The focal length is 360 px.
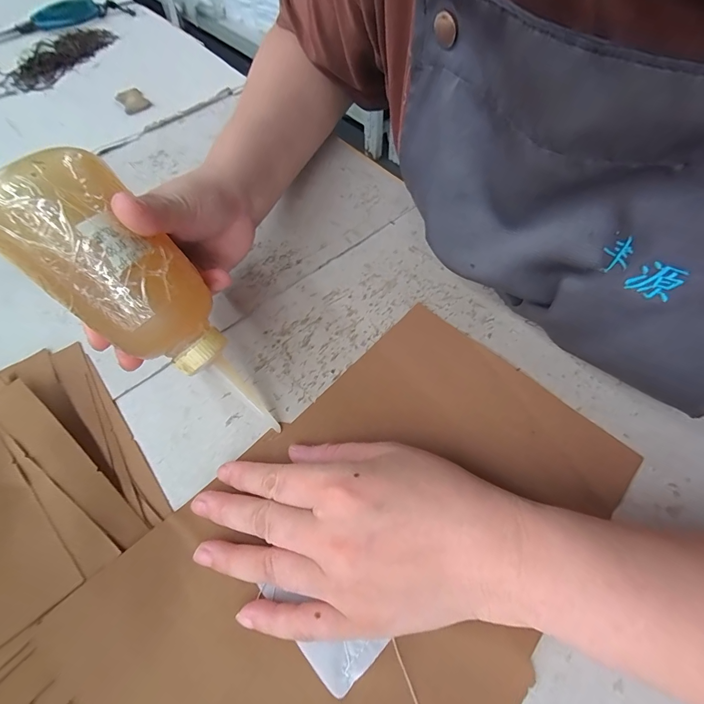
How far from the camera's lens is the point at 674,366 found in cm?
16.7

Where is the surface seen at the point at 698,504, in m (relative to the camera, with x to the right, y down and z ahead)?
(0.191, 0.084, 0.199)

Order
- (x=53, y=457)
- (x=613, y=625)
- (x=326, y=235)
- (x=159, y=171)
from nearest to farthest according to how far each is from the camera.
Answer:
(x=613, y=625)
(x=53, y=457)
(x=326, y=235)
(x=159, y=171)

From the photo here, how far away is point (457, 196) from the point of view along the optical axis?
21.7 cm

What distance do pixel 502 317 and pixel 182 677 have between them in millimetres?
283

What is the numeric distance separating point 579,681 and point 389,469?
130mm

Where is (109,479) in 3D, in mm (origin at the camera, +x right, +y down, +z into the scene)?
(-144, 76, 214)

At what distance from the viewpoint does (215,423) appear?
23.8 centimetres

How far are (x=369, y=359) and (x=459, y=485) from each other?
0.109 meters

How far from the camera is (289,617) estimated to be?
0.170 m

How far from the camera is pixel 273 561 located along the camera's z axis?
0.176 metres

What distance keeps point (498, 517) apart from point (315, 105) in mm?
350

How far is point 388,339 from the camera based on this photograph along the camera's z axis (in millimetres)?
262

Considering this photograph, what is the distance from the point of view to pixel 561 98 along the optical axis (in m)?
0.137

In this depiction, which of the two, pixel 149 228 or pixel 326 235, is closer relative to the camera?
pixel 149 228

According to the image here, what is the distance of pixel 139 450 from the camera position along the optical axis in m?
0.229

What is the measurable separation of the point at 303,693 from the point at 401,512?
0.330 feet

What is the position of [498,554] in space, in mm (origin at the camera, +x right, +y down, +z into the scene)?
(63, 87, 155)

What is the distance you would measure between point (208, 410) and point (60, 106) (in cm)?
52.0

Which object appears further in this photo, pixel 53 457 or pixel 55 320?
pixel 55 320

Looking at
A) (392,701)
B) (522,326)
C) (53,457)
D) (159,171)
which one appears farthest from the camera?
(159,171)

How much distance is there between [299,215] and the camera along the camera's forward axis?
0.336 m

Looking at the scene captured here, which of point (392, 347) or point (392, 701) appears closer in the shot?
point (392, 701)
